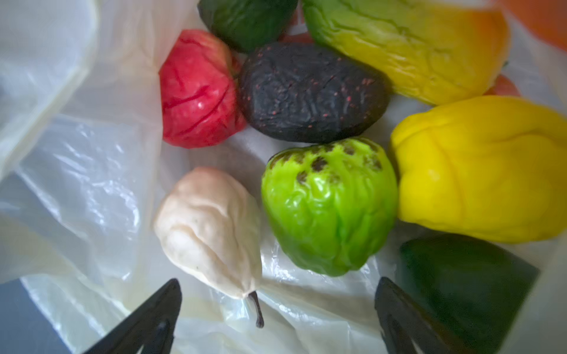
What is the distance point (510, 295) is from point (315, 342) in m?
0.13

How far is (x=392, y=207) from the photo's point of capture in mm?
92

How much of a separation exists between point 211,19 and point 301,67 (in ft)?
0.25

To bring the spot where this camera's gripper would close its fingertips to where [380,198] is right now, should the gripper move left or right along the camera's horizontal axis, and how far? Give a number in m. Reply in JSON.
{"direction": "right", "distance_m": 0.046}

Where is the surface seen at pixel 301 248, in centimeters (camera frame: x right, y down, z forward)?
(1.1, 3.4, 9.7)

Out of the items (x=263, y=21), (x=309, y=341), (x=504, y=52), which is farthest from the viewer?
(x=309, y=341)

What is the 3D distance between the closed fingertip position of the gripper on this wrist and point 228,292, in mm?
45

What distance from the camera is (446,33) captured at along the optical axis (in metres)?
0.09

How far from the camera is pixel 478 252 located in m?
0.09

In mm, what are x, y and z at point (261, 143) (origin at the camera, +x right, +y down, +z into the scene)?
(-15, -24, 164)

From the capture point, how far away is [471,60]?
0.301ft

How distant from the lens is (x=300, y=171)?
91 millimetres

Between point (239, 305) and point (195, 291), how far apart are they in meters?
0.04

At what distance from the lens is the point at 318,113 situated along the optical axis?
0.10m

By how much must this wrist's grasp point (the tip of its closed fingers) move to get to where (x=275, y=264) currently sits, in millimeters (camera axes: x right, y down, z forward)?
(-2, 19, 70)

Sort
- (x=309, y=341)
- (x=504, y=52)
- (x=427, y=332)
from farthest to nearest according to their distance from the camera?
(x=309, y=341)
(x=504, y=52)
(x=427, y=332)

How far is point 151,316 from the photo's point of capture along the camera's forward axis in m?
0.07

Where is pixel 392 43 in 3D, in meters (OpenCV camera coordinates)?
(0.056, -0.061, 0.098)

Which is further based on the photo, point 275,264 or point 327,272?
point 275,264

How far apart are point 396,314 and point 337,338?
99 millimetres

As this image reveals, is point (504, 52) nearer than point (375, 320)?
Yes

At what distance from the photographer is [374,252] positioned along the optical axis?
3.75 inches

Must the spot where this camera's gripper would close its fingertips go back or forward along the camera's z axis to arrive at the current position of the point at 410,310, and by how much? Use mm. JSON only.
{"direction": "back", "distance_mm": 23}

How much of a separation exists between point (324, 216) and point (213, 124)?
82mm

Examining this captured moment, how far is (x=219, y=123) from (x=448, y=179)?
11.9 cm

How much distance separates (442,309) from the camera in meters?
0.09

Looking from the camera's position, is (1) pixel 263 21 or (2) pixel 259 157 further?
(2) pixel 259 157
